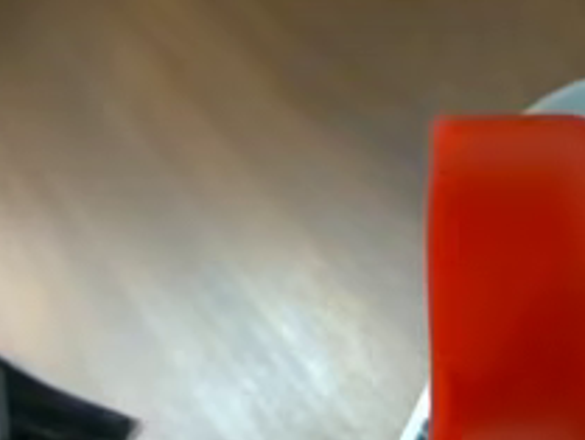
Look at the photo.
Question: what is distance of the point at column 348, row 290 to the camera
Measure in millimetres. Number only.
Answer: 458

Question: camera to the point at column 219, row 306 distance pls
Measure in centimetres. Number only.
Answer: 54.2

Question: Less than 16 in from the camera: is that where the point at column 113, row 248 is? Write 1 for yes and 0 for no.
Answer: 0

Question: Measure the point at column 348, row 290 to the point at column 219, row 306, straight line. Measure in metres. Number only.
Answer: 0.110

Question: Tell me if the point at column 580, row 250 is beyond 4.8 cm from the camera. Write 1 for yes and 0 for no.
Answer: 1

